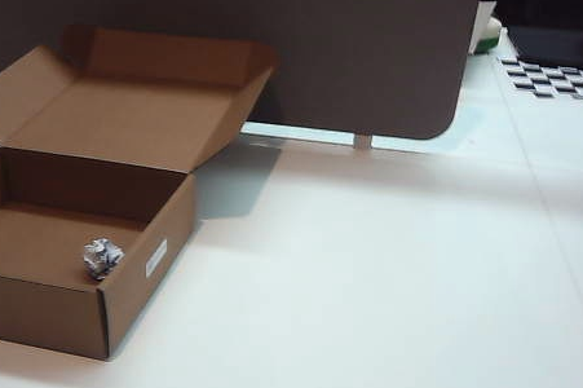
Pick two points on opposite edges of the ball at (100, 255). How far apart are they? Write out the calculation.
True size ~ 3.0 cm
Edges: (86, 268), (114, 244)
Size in the image = sqrt((114 - 86)**2 + (268 - 244)**2) = 37 px
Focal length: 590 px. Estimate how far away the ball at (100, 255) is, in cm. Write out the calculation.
Distance from the camera = focal length * true size / size in the image = 590 * 3.0 / 37 = 47.8 cm
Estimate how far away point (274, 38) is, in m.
0.692
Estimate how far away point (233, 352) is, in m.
0.428
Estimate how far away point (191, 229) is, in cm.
55.9
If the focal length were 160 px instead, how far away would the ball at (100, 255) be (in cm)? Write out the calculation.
Distance from the camera = focal length * true size / size in the image = 160 * 3.0 / 37 = 13.0 cm
